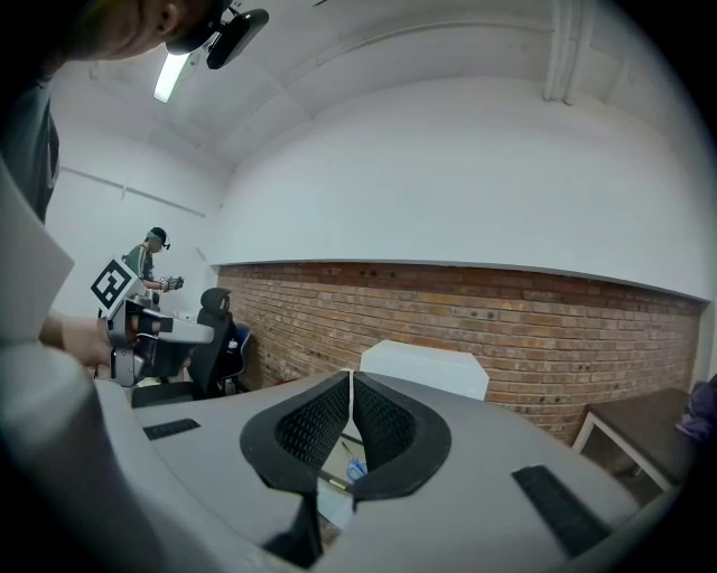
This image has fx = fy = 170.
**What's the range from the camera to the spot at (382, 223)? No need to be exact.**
The camera is 0.89 m from the spot at (382, 223).

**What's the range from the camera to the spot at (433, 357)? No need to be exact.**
The camera is 0.64 m from the spot at (433, 357).

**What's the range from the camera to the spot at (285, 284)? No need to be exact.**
The camera is 1.37 m from the spot at (285, 284).

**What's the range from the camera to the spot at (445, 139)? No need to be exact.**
The camera is 0.77 m from the spot at (445, 139).

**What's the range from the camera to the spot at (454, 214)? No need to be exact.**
The camera is 0.73 m from the spot at (454, 214).

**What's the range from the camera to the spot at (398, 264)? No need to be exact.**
The camera is 0.97 m from the spot at (398, 264).

